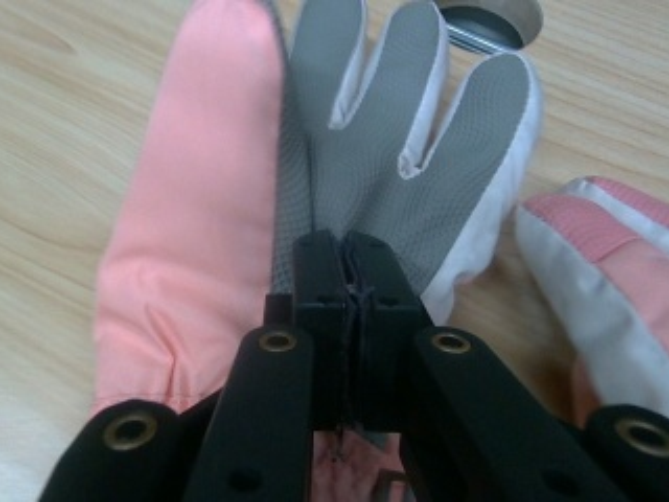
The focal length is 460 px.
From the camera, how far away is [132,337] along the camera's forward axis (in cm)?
12.0

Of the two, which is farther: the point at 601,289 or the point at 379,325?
the point at 601,289

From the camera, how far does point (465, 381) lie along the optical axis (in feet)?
0.210

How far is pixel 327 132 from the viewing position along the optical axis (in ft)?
0.482

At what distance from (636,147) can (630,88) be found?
0.028 m

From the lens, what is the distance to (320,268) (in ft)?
0.300

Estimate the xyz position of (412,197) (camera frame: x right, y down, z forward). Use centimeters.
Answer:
(2.1, -1.5, 12.6)

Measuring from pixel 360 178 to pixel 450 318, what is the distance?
0.053m

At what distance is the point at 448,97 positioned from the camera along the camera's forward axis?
0.181 m

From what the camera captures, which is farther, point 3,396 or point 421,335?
point 3,396

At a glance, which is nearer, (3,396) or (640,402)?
(640,402)

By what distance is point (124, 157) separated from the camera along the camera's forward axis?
16.0cm

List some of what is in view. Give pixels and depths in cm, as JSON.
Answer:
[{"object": "round metal disc", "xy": [488, 21], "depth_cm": 21.5}, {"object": "grey palm", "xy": [364, 170], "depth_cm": 13.5}]

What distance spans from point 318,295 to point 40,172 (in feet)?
0.437

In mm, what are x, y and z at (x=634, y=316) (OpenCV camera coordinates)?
(61, 14, 99)

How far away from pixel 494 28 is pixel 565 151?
0.076m

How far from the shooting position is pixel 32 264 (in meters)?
0.142

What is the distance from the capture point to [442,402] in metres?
0.062
